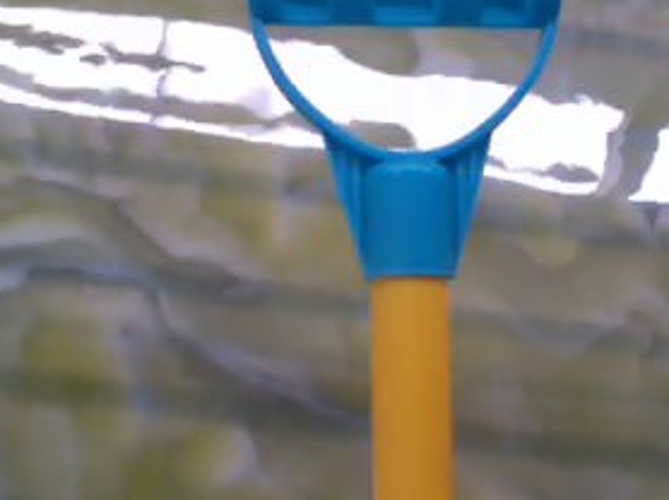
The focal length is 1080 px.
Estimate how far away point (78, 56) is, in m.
0.382
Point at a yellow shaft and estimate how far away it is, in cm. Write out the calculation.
Pixel: (412, 337)
Edge pixels: (374, 456), (451, 456)
Size in the image = 451 - 374 = 77 px
Actual size ≈ 1.1 cm
Distance from the camera = focal length * actual size / size in the image = 1080 * 1.1 / 77 = 15.4 cm
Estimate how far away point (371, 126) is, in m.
0.387
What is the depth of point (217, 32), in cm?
39.2
